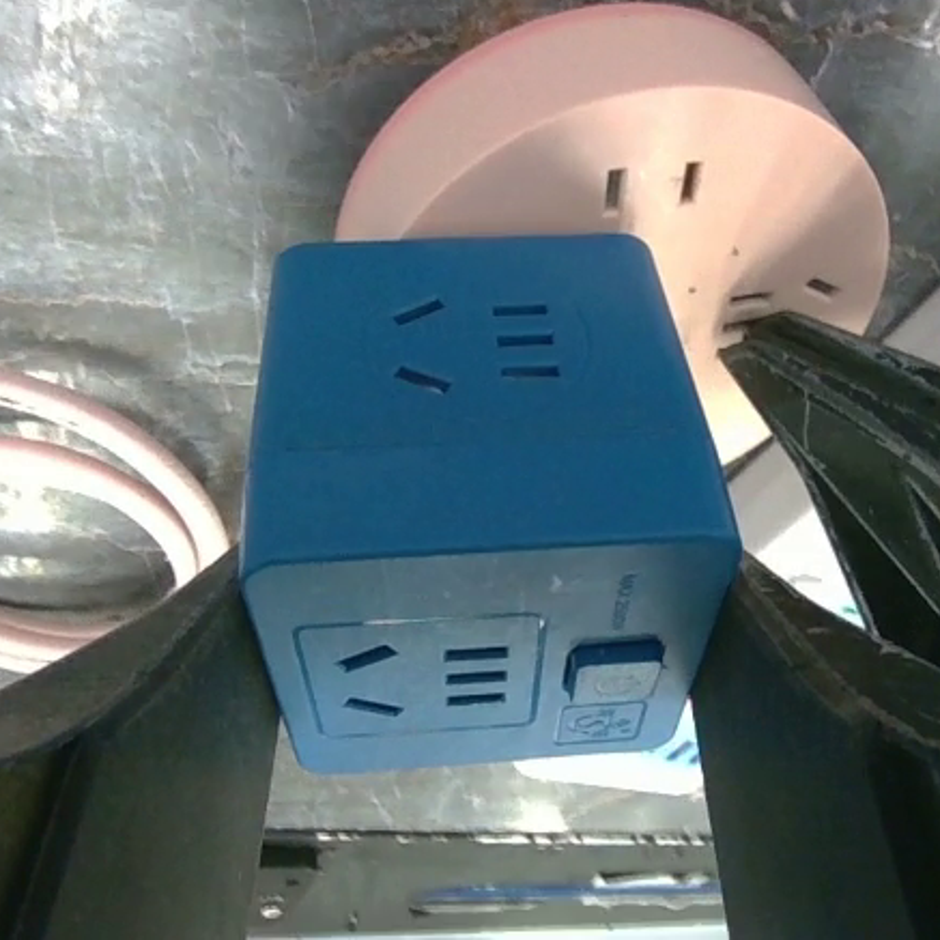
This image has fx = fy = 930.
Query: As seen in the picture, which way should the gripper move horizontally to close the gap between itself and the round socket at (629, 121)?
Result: right
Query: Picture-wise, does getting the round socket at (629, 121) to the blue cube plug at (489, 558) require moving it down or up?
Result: down
